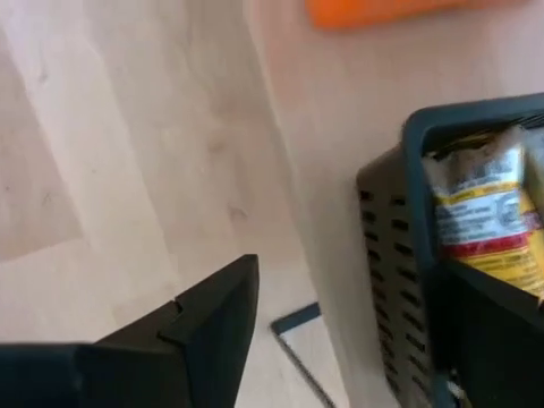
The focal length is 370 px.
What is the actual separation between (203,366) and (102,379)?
0.028m

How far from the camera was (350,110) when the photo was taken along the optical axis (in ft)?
0.960

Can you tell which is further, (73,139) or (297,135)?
(297,135)

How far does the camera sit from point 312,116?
28.5 cm

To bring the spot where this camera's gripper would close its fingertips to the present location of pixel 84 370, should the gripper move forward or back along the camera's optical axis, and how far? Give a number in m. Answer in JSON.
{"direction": "back", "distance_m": 0.071}

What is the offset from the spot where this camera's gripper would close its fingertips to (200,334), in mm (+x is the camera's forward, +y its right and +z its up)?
(-44, -33, -3)

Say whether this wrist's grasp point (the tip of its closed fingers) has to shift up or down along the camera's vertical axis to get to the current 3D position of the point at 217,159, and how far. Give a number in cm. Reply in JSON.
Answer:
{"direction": "up", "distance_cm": 5.1}

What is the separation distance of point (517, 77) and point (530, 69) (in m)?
0.021

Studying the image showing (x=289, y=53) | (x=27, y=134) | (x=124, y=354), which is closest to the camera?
(x=124, y=354)

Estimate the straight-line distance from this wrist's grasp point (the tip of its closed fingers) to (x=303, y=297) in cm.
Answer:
19.2

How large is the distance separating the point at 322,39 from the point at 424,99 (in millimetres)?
104

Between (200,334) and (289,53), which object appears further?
(289,53)

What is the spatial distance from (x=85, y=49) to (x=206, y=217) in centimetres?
13.2

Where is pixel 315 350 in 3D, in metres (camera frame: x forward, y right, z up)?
(0.296, 0.036, -0.120)

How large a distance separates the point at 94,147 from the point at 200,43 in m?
0.100

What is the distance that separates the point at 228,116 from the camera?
26.9 centimetres

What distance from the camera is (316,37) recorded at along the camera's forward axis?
0.926 feet

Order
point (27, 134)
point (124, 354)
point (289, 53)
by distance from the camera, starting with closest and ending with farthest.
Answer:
point (124, 354), point (27, 134), point (289, 53)

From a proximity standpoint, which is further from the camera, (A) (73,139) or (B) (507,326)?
(A) (73,139)

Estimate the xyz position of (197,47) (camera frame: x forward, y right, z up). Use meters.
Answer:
(0.261, -0.051, 0.109)

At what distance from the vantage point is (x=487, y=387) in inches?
2.76

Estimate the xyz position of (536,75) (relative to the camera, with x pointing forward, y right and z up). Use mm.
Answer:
(341, 265, 129)

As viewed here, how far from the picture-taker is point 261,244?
11.03 inches

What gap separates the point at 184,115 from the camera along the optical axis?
26.1 centimetres

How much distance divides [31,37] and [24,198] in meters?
0.098

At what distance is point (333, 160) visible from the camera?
0.291 m

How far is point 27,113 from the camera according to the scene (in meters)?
0.239
